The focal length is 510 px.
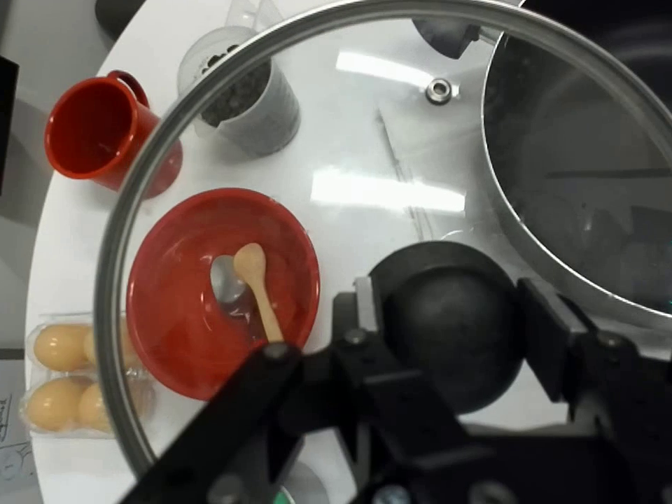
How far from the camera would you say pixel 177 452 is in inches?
3.58

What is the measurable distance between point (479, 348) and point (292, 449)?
0.215ft

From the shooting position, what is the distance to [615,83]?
0.669ft

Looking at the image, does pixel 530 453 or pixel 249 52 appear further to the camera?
pixel 249 52

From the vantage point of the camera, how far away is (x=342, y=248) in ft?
1.468

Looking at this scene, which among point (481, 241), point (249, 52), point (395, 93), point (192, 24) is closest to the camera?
point (249, 52)

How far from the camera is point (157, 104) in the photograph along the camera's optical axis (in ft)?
1.784

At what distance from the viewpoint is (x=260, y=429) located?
3.83 inches

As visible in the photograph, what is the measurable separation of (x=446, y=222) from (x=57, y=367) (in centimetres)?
34.9

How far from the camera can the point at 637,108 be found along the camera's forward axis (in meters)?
0.204

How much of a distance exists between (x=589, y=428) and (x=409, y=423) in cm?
3.7

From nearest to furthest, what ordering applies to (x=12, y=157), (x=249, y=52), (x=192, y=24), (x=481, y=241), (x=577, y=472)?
(x=577, y=472), (x=249, y=52), (x=481, y=241), (x=192, y=24), (x=12, y=157)

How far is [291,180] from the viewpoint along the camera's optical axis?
47.9cm

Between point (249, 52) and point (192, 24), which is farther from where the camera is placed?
point (192, 24)

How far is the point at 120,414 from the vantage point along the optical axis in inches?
8.22

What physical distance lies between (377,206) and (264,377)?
34.7 centimetres

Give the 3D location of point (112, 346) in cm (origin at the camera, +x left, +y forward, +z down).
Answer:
(9.2, 21.4, 3.9)

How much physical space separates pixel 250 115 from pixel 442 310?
0.962ft

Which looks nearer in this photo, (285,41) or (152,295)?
(285,41)

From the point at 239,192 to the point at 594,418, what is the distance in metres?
0.366

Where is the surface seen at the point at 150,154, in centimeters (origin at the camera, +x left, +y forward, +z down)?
(7.8, 21.8, -4.1)

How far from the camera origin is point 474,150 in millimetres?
431

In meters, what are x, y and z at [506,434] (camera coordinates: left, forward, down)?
(-0.033, 0.097, 0.035)
